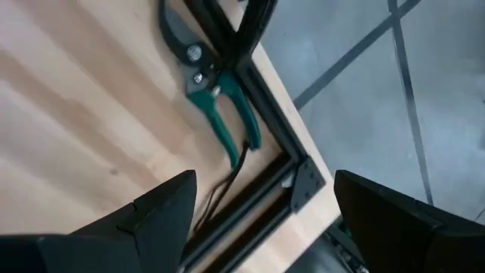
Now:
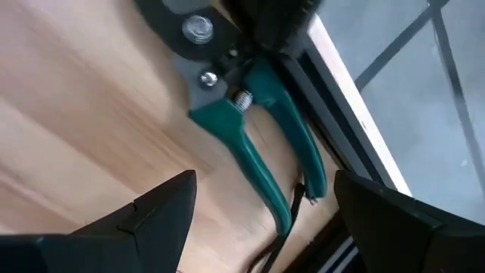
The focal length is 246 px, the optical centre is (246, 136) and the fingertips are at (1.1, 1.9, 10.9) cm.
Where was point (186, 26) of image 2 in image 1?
[188, 52]
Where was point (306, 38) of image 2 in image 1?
[250, 61]
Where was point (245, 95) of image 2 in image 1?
[217, 87]
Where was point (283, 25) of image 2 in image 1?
[237, 54]
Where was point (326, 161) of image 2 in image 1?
[263, 129]
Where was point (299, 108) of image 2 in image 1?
[246, 97]
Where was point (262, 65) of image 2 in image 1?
[227, 73]
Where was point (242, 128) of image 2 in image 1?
[214, 106]
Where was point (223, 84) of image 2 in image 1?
[206, 81]
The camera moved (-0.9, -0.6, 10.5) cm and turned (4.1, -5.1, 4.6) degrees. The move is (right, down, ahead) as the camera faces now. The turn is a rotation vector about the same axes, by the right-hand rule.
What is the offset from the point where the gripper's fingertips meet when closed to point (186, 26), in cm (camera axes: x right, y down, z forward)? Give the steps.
Same point in image 1: (188, 52)
Lens distortion: small
Corrected for the turn = (188, 52) rotated by (-4.1, 5.1, -4.6) degrees = (206, 76)
Parallax in y = 76 - 26 = 50 px
Pixels from centre = 76 - 136 = -60 px
Depth = (focal length × move down - pixels from centre × move ahead) / parallax = (246 × (-0.6) - (-60) × 10.5) / 50 = (-147.6 - (-630)) / 50 = 482.4 / 50 = 9.6 cm
Right of the camera = (x - centre x) × depth / focal length = (186 - 246) × 9.6 / 246 = -2.3 cm
Down from the camera = (y - centre y) × depth / focal length = (26 - 136) × 9.6 / 246 = -4.3 cm
Offset = (right, down, depth) - fingertips = (-2.3, -4.3, 9.6) - (1.1, 1.9, 10.9) = (-3.4, -6.2, -1.3) cm
Between the fingers? no
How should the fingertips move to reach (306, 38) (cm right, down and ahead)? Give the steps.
Same point in image 1: (250, 61)
Lens distortion: small
Corrected for the turn = (250, 61) rotated by (-4.1, 5.1, -4.6) degrees = (266, 79)
Parallax in y = 79 - 38 = 41 px
Pixels from centre = 79 - 136 = -57 px
Depth = (focal length × move down - pixels from centre × move ahead) / parallax = (246 × (-0.6) - (-57) × 10.5) / 41 = (-147.6 - (-598.5)) / 41 = 450.9 / 41 = 11.0 cm
Right of the camera = (x - centre x) × depth / focal length = (306 - 246) × 11.0 / 246 = 2.7 cm
Down from the camera = (y - centre y) × depth / focal length = (38 - 136) × 11.0 / 246 = -4.4 cm
Offset = (right, down, depth) - fingertips = (2.7, -4.4, 11.0) - (1.1, 1.9, 10.9) = (1.6, -6.3, 0.1) cm
Between the fingers? no
